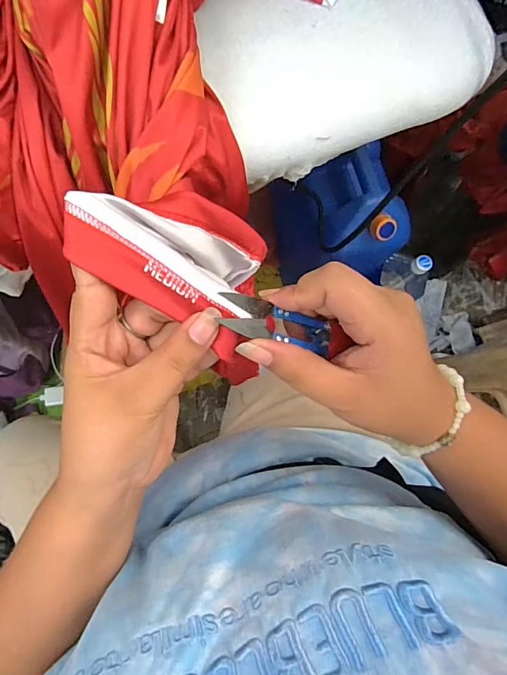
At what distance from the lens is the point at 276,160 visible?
350 mm

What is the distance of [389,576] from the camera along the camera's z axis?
204 millimetres

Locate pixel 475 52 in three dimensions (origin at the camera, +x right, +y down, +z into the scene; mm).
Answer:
(187, -244, 359)

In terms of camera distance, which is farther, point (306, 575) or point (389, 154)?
point (389, 154)

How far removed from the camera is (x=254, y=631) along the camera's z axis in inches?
7.90

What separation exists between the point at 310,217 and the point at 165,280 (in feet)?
2.160

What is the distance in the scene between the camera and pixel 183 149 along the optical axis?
268mm

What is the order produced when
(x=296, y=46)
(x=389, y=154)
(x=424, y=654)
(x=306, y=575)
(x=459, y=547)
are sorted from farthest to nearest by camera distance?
(x=389, y=154)
(x=296, y=46)
(x=459, y=547)
(x=306, y=575)
(x=424, y=654)

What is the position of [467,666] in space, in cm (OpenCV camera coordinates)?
(7.9, 12.2, 16.9)

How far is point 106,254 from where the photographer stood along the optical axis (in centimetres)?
20.5

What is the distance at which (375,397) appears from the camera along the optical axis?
0.229 meters

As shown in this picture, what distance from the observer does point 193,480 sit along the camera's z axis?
1.244 ft

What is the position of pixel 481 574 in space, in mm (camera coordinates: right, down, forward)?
(109, 114, 218)

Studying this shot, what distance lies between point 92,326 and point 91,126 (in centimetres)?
15.0

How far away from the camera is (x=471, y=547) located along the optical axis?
30.6 centimetres

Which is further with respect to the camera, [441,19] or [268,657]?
[441,19]

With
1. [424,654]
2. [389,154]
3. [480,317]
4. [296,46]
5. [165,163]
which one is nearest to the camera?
[424,654]

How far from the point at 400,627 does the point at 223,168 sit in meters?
0.302

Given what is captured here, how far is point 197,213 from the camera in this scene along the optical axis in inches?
11.17

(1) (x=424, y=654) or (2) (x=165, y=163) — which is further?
(2) (x=165, y=163)

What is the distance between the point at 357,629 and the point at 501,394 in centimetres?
60.1

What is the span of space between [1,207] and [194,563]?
10.51 inches

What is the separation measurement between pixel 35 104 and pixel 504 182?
72.0cm
